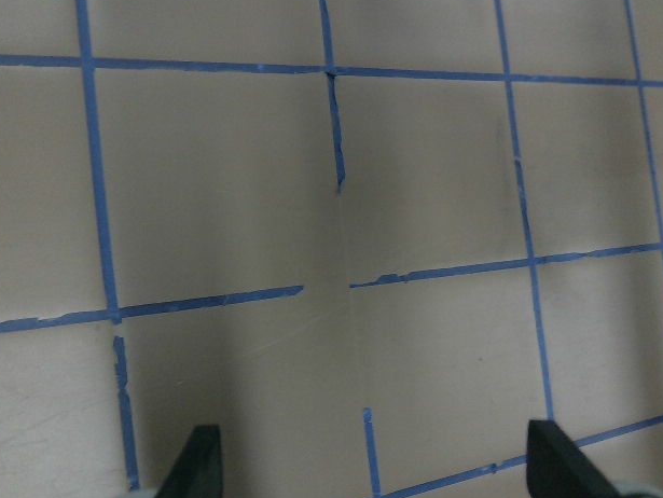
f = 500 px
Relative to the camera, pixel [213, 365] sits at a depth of 49.2 centimeters.
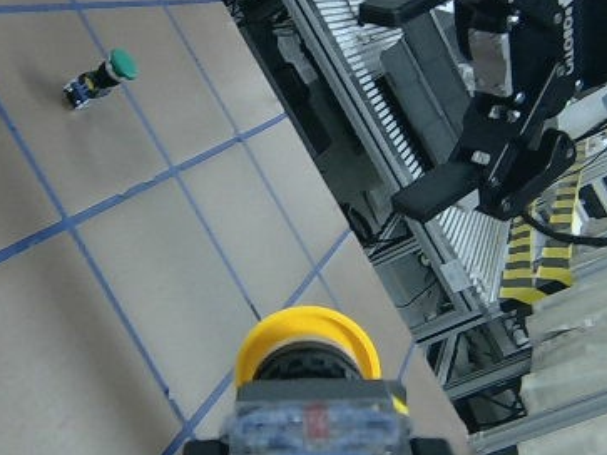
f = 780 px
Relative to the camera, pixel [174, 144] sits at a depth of 101.0 centimeters.
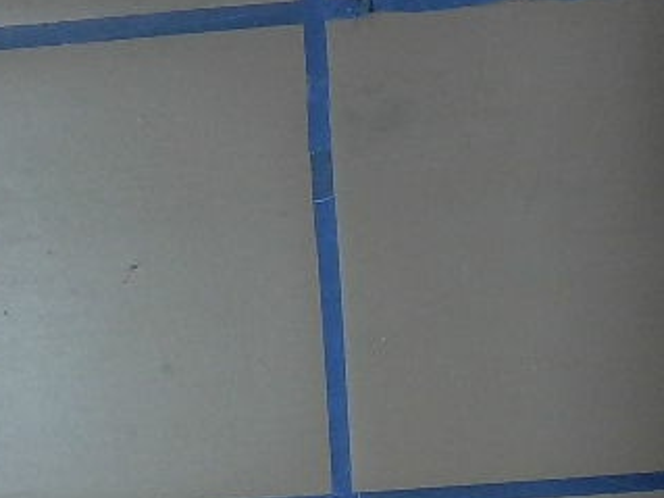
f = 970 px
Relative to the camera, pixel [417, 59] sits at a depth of 45.1 centimeters.
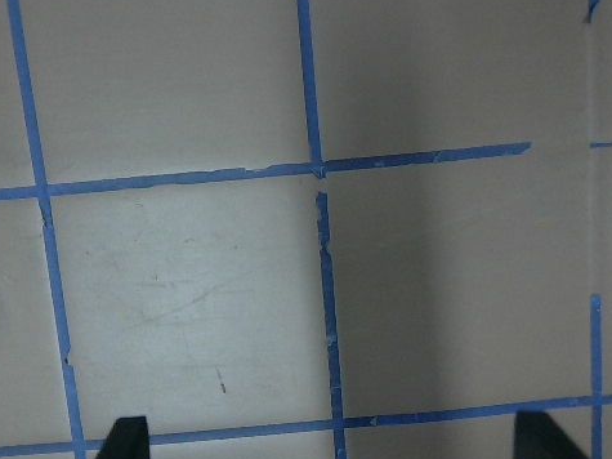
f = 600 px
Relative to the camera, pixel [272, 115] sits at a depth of 50.6 centimeters.
